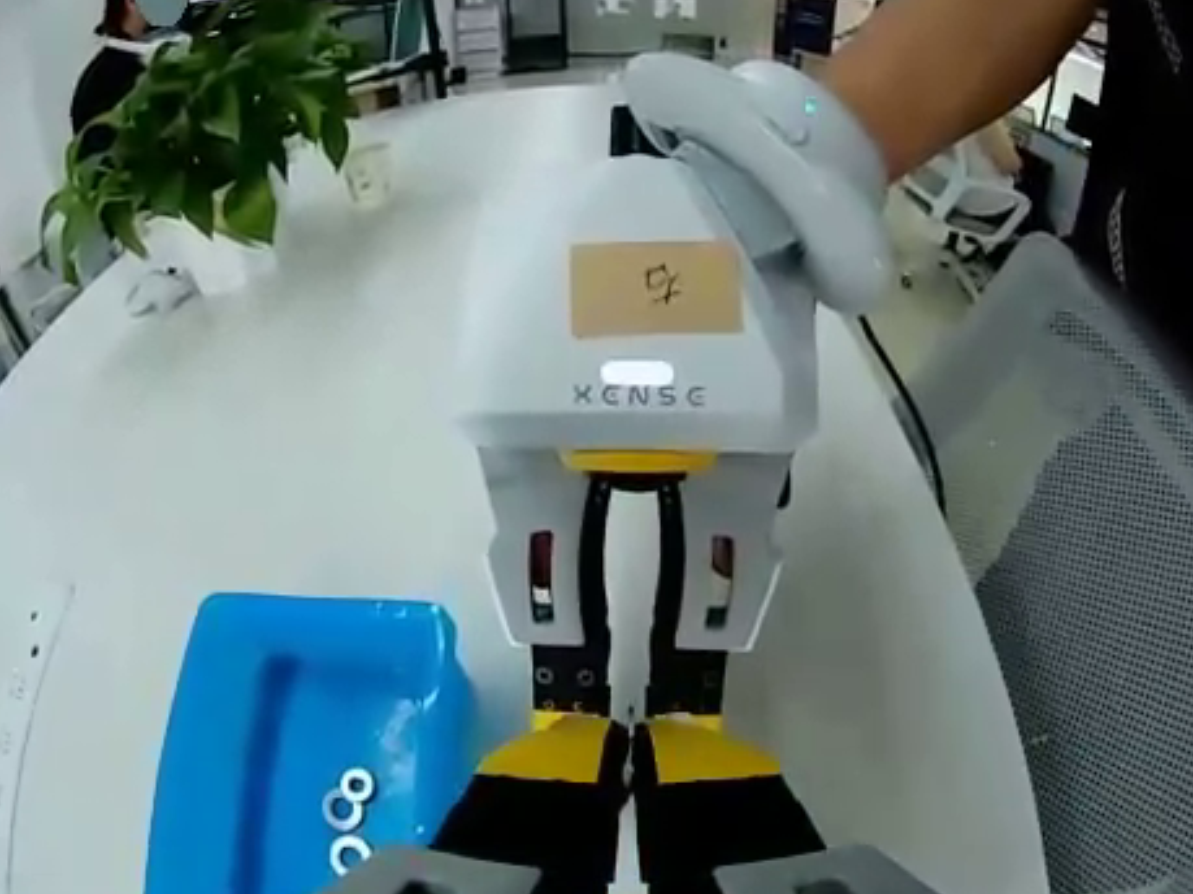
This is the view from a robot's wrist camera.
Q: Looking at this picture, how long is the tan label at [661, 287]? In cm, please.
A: 2.5 cm
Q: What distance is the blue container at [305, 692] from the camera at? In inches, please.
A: 8.1 in
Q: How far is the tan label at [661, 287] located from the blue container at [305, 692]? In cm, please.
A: 23.7 cm
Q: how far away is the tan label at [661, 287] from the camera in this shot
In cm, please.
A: 7.8 cm
